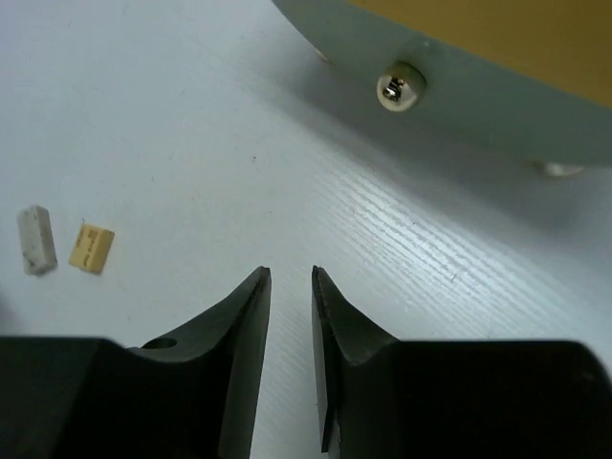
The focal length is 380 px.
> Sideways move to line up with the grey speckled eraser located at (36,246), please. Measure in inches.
Left 8.1 inches.
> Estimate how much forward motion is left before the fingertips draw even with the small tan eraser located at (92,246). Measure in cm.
8.4 centimeters.
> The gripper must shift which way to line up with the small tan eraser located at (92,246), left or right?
Left.
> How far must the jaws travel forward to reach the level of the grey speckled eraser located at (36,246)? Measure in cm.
9.4 centimeters.
